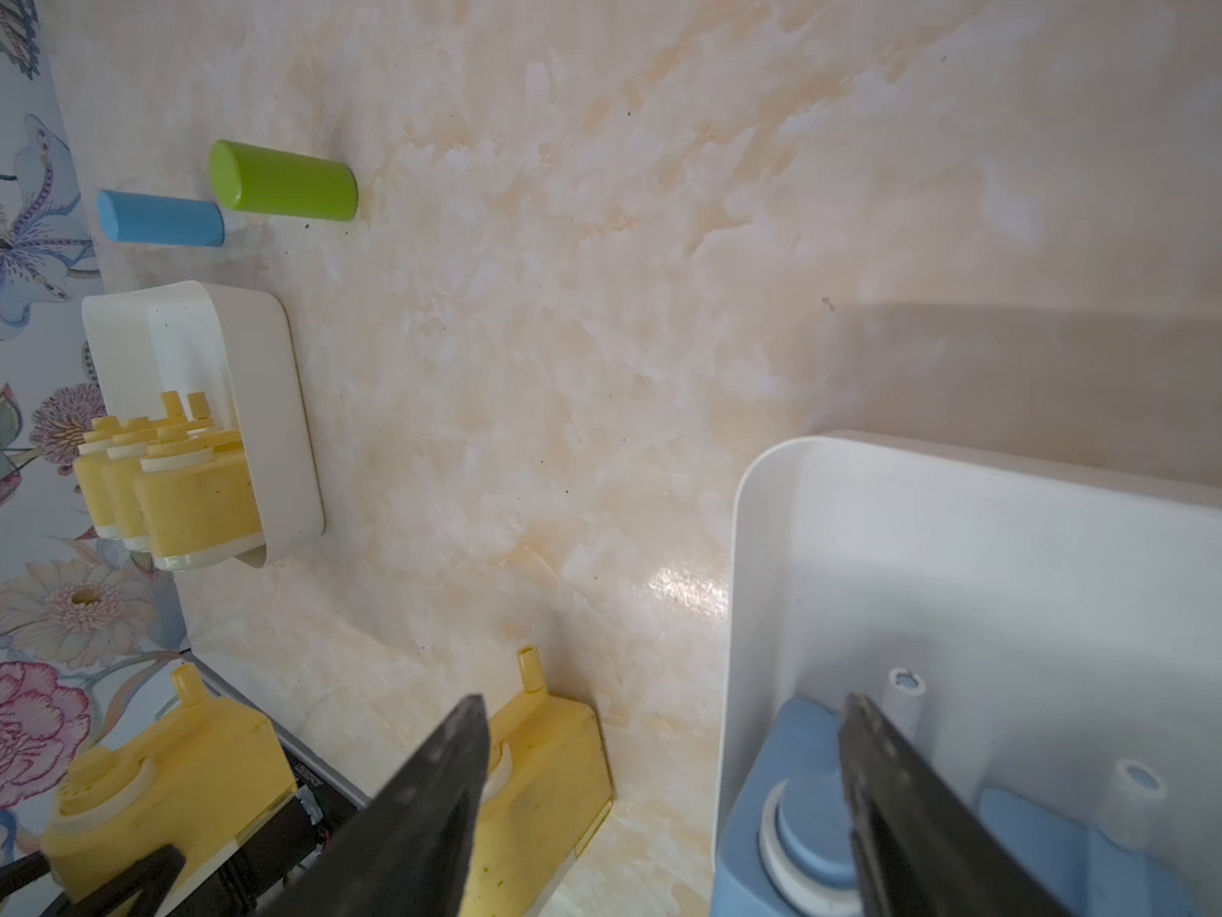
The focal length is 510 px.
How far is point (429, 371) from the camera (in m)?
0.287
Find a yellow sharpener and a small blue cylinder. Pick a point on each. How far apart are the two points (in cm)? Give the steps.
Yellow sharpener: at (193, 785), depth ≈ 25.8 cm
Small blue cylinder: at (137, 218), depth ≈ 33.3 cm
Difference across the image ≈ 31.6 cm
Depth difference = 33.3 - 25.8 = 7.5 cm
Total distance = √(difference across the image² + depth difference²) = √(31.6² + 7.5²) = 32.5 cm
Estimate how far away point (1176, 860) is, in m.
0.154
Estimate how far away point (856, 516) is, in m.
0.182
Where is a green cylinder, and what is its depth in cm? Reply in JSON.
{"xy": [264, 179], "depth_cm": 25.0}
